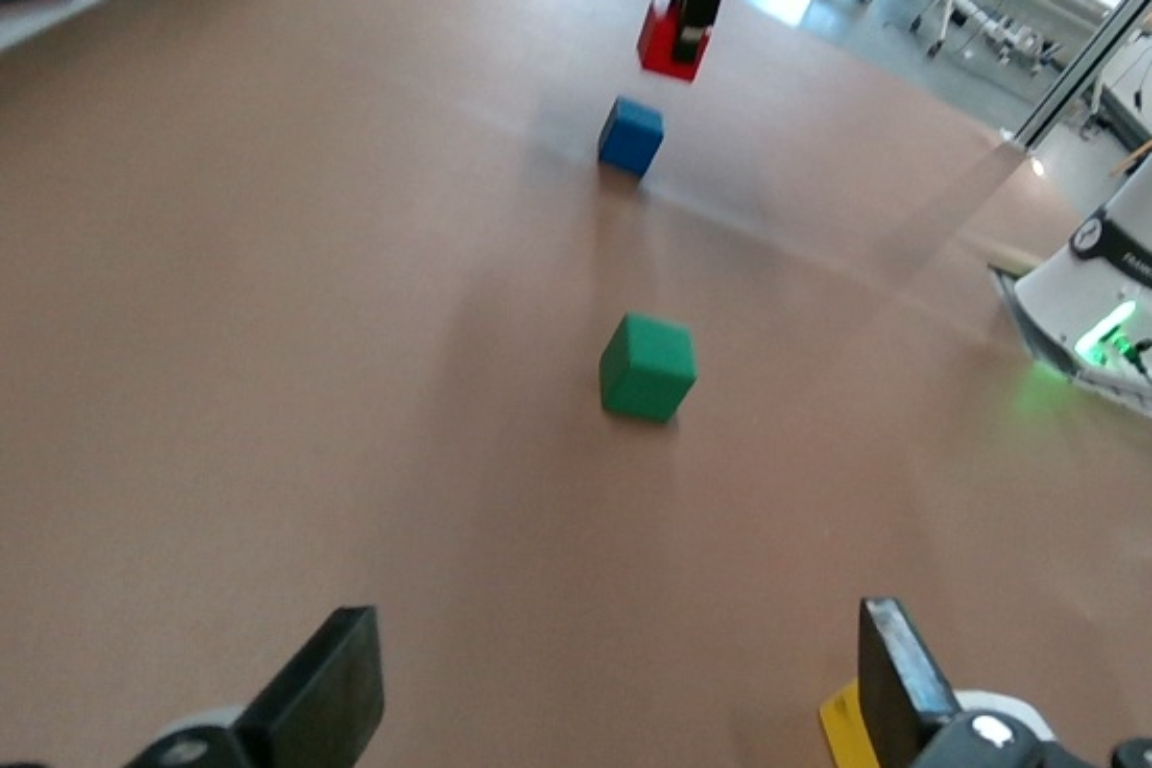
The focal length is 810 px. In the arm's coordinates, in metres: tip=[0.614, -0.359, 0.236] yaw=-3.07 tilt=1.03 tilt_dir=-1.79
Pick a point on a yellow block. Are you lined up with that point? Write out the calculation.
Yellow block: pixel (842, 718)
Spot straight below the gripper: below the image
Gap right in the image ~ 0.215 m
Gap up in the image ~ 0.107 m
Image right, in the arm's axes = (cos(yaw), sin(yaw)) = (cos(-3.07), sin(-3.07)) = (-0.997, -0.072)
Image up, in the arm's axes = (-sin(yaw), cos(yaw)) = (0.072, -0.997)
Move = gap right * image right + gap up * image up = 0.215 * (-0.997, -0.072) + 0.107 * (0.072, -0.997) = (-0.207, -0.122) m
Target = tip + move = (0.614, -0.359) + (-0.207, -0.122) = (0.407, -0.481) m
Distance to move = sqrt((-0.207)**2 + (-0.122)**2) = 0.240 m
Lined up (within 0.02 m)? 0.240 >= 0.02, so no
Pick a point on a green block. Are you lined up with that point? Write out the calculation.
Green block: pixel (648, 370)
Spot straight below the gripper: below the image
Gap right in the image ~ 0.086 m
Gap up in the image ~ 0.298 m
Image right, in the arm's axes = (cos(yaw), sin(yaw)) = (cos(-3.07), sin(-3.07)) = (-0.997, -0.072)
Image up, in the arm's axes = (-sin(yaw), cos(yaw)) = (0.072, -0.997)
Move = gap right * image right + gap up * image up = 0.086 * (-0.997, -0.072) + 0.298 * (0.072, -0.997) = (-0.064, -0.303) m
Target = tip + move = (0.614, -0.359) + (-0.064, -0.303) = (0.550, -0.662) m
Distance to move = sqrt((-0.064)**2 + (-0.303)**2) = 0.310 m
Lined up (within 0.02 m)? 0.310 >= 0.02, so no
